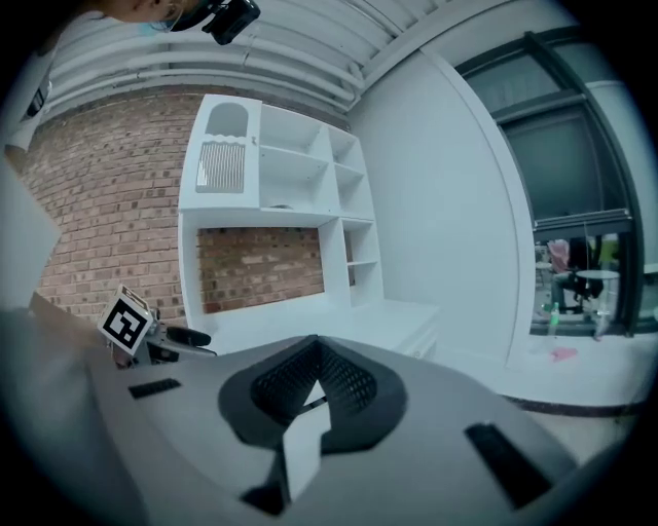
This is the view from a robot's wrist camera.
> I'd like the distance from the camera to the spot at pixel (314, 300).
901 mm
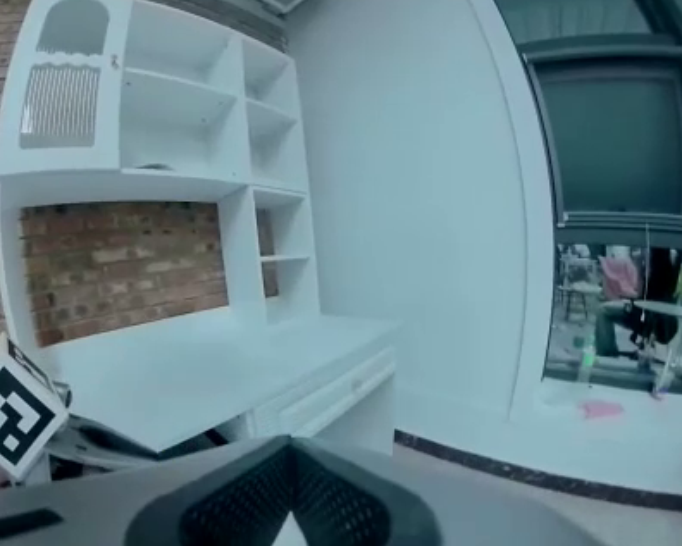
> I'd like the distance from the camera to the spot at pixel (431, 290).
1042 mm
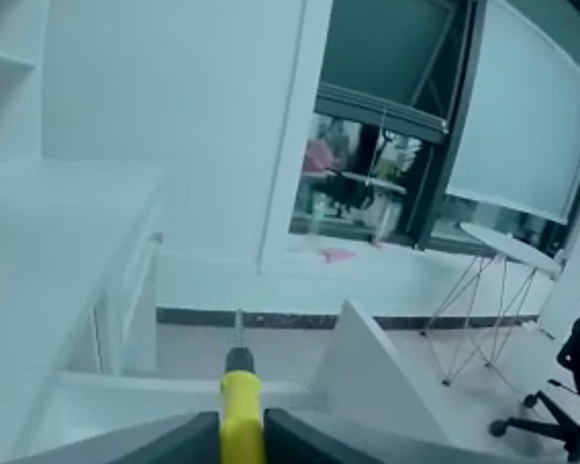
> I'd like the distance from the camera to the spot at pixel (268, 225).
1200 mm
